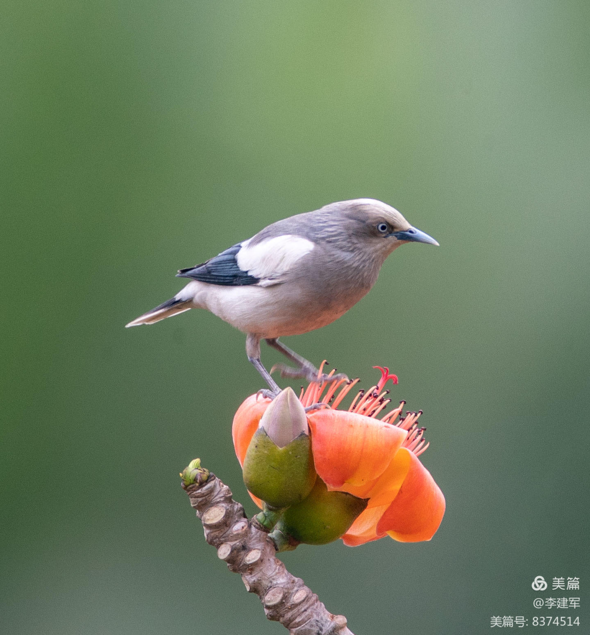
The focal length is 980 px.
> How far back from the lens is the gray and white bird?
Roughly 56.4 cm.
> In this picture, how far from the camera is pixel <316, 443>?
It's about 46.8 cm away.
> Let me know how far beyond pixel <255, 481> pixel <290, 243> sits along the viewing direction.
10.3 cm more distance.
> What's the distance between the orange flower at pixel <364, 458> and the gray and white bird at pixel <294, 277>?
About 14.1 cm.
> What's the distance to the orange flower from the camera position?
The depth is 46.0 cm.
